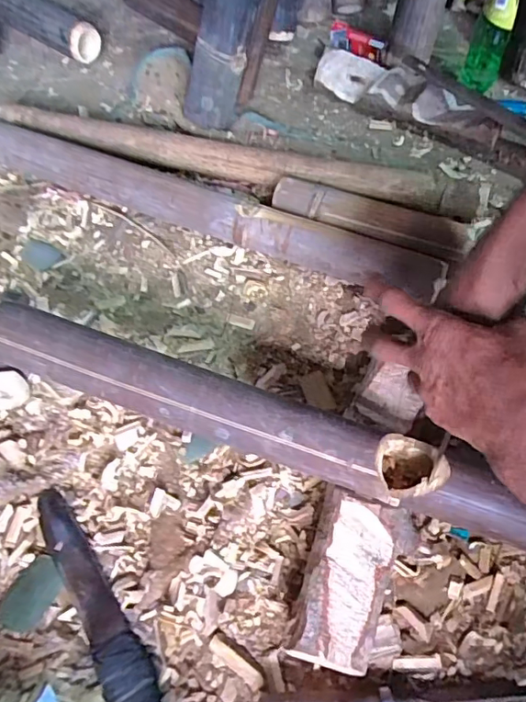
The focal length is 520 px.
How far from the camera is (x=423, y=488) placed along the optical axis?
0.439 m

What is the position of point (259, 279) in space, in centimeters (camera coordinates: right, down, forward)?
(-0.1, -8.9, 65.9)

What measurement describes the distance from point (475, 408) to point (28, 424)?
18.27 inches

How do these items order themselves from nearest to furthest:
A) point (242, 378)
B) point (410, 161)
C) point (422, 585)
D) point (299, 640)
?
1. point (299, 640)
2. point (422, 585)
3. point (242, 378)
4. point (410, 161)

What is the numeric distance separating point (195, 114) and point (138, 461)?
0.504m

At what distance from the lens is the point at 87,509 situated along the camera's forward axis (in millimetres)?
533

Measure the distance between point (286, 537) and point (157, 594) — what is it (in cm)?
12.8

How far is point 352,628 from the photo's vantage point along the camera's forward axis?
16.59 inches

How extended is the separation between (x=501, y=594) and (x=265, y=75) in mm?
809

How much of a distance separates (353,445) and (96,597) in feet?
0.883

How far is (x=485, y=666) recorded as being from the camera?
0.447 meters

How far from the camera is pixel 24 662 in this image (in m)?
0.477

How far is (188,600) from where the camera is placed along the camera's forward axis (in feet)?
1.588

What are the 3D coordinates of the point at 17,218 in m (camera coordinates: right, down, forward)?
(-0.314, -0.172, 0.710)

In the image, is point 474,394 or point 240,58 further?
point 240,58

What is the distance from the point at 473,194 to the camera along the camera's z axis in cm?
64.0

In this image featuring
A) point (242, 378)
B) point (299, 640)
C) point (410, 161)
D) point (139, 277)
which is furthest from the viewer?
point (410, 161)

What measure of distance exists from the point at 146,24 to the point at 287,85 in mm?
285

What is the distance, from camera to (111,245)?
2.280ft

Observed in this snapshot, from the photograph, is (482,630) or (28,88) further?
(28,88)

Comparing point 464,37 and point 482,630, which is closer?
point 482,630

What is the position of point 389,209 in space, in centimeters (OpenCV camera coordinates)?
(15.8, -17.2, 62.4)

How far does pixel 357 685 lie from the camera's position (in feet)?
1.465
